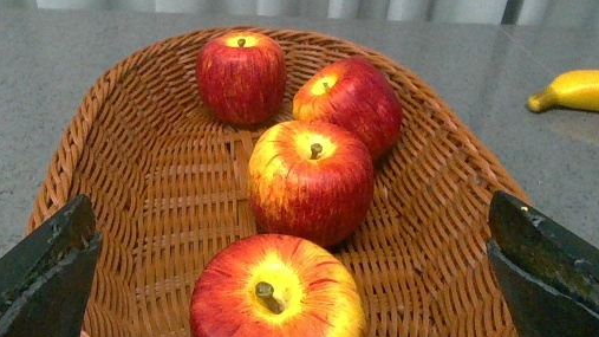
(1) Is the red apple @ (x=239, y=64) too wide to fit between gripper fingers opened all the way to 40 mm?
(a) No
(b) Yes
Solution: (b)
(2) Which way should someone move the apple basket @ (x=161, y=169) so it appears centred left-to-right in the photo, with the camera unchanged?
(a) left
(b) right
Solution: (b)
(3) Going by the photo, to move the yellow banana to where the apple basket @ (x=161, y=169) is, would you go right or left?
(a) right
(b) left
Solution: (b)
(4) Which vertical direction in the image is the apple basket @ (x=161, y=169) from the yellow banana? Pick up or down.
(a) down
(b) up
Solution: (a)
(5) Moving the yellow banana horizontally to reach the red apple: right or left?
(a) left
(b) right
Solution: (a)
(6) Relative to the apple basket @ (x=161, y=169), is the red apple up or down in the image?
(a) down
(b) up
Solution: (b)
